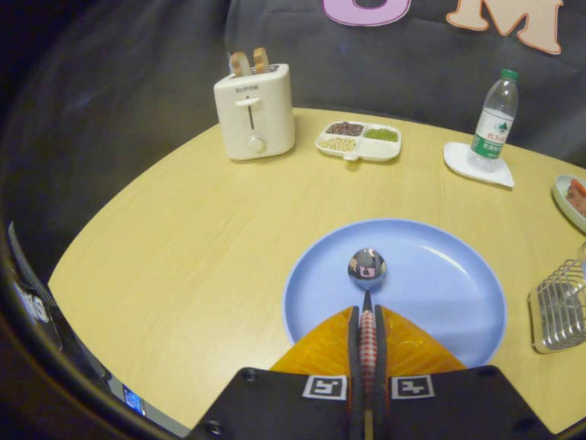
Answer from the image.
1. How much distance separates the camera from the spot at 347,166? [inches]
I'd estimate 15.9 in.
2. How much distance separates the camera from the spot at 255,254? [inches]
I'd estimate 11.2 in.
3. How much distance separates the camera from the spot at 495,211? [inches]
I'd estimate 11.2 in.
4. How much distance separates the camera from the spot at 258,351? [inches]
I'd estimate 7.8 in.
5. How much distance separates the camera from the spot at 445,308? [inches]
I'd estimate 7.3 in.
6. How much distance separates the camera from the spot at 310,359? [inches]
I'd estimate 3.5 in.
